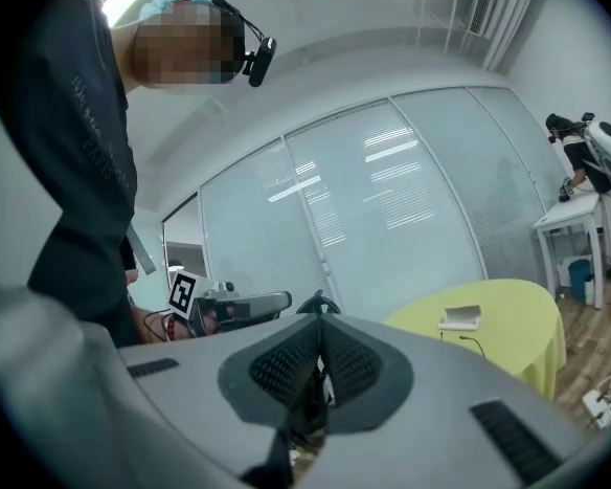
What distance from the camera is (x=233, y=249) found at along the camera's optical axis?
4.263 ft

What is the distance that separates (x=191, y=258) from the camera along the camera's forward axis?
5.622 feet

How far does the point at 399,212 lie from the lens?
960 mm

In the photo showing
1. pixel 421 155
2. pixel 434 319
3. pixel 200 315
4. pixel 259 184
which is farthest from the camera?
pixel 259 184

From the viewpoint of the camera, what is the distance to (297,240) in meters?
1.139

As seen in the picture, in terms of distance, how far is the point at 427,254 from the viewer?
0.891 meters

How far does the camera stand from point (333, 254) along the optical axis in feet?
3.490

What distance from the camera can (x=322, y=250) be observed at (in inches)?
42.61

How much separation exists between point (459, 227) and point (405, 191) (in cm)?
48.4

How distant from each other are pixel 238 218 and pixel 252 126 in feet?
3.286

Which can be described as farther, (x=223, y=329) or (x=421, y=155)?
(x=421, y=155)

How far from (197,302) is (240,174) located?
146.0cm

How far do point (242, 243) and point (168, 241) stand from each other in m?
1.363

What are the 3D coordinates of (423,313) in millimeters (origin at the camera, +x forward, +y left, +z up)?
(659, -597, -365)

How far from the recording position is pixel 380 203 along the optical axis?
99.8 centimetres

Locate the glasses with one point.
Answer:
(474,343)

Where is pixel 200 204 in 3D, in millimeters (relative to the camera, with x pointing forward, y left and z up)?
(1477, 1111, 404)
